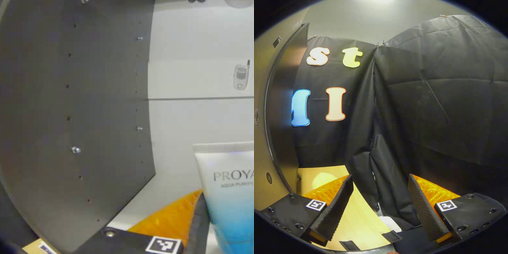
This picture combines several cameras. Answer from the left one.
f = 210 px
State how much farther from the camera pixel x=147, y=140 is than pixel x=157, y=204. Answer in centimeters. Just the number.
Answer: 8.8
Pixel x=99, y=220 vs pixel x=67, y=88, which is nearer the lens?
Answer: pixel x=67, y=88
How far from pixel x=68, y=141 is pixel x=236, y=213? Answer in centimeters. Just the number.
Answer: 16.5
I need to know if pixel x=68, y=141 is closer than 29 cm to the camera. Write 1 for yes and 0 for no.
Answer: 1
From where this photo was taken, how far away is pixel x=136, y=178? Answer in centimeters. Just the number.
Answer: 34.7
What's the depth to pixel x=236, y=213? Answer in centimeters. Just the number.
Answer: 11.2
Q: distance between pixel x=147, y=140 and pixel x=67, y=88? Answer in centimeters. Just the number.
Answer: 22.9
